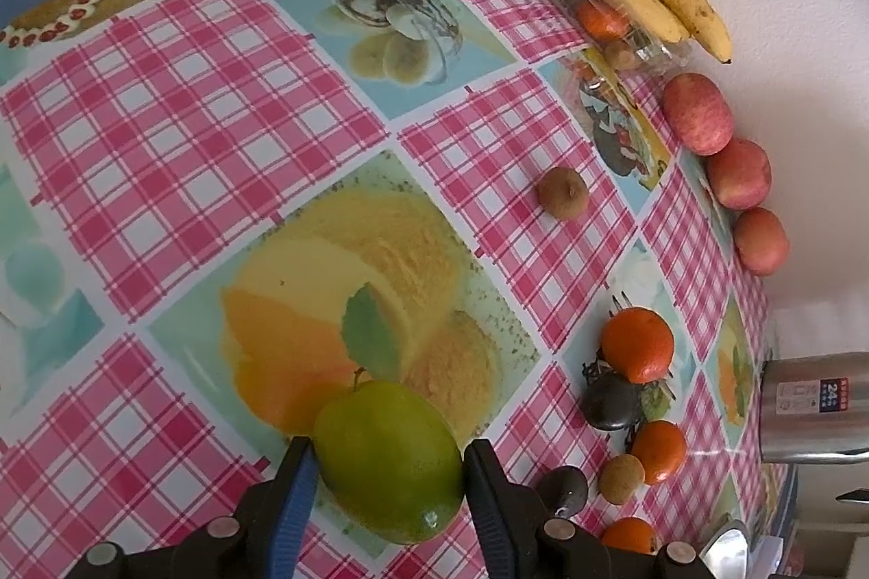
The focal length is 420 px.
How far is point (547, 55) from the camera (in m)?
0.212
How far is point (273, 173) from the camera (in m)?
0.139
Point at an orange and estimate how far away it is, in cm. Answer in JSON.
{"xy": [639, 342], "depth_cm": 17.6}
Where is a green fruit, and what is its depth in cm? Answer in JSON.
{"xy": [387, 453], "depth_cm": 10.5}
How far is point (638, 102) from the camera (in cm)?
26.4
